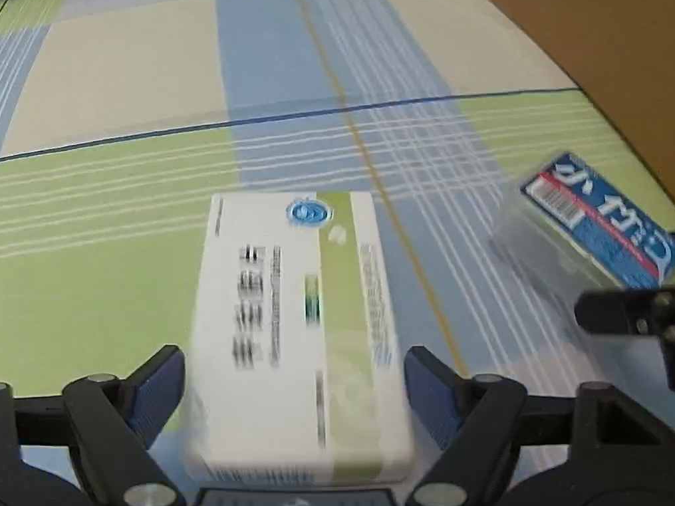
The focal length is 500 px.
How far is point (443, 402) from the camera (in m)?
0.111
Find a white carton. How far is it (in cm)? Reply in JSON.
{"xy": [296, 391], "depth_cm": 13.9}
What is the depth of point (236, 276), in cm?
16.8
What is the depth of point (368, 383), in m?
0.140
